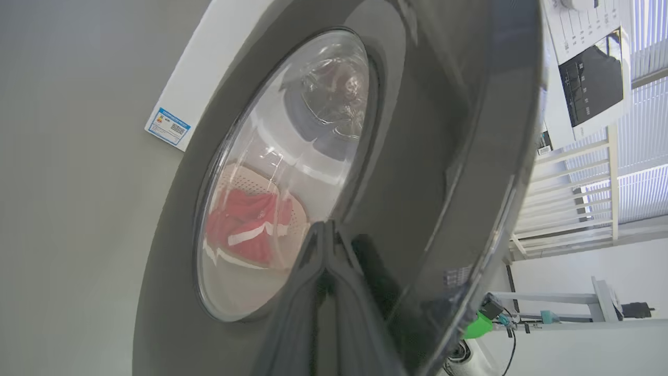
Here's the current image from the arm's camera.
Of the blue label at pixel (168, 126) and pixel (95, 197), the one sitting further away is the blue label at pixel (168, 126).
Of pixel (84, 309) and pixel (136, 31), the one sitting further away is pixel (136, 31).
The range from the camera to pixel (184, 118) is 0.549 m.
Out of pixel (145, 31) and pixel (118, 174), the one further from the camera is pixel (145, 31).
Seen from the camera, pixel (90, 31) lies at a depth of 0.536 m.
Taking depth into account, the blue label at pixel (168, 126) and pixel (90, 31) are 0.267 m apart.
